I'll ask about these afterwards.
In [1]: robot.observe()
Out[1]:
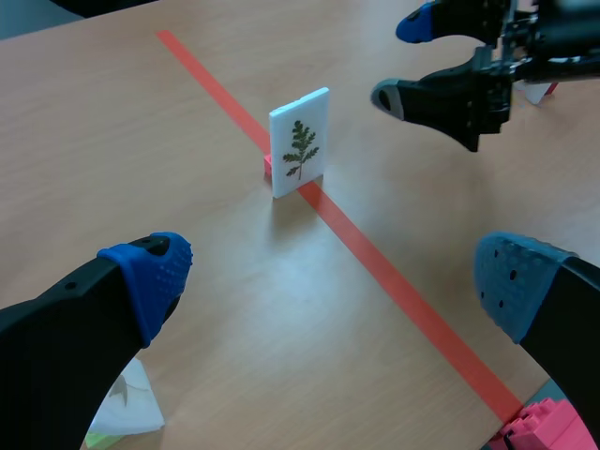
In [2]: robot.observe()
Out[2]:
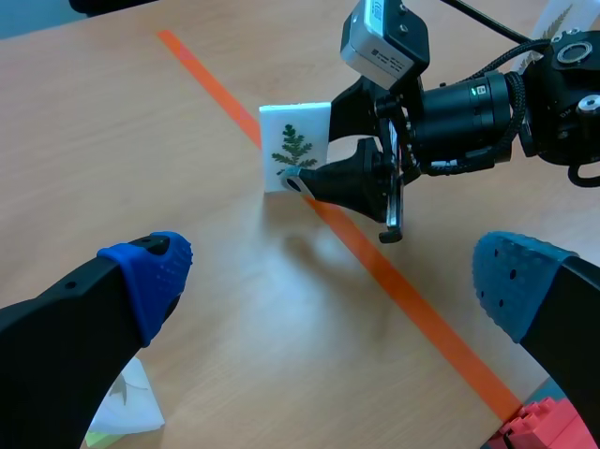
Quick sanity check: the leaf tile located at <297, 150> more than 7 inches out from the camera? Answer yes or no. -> Yes
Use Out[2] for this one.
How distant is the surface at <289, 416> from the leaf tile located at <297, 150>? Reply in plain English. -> The leaf tile located at <297, 150> and the surface at <289, 416> are 7.7 inches apart.
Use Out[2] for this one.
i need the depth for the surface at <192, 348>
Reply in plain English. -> The estimated depth of the surface at <192, 348> from the camera is 10.2 inches.
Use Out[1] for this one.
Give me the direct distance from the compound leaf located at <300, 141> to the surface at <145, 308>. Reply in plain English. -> Measured point to point, the compound leaf located at <300, 141> and the surface at <145, 308> are 9.0 inches apart.
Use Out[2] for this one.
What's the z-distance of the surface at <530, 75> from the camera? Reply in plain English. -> The z-distance from the camera to the surface at <530, 75> is 8.6 inches.
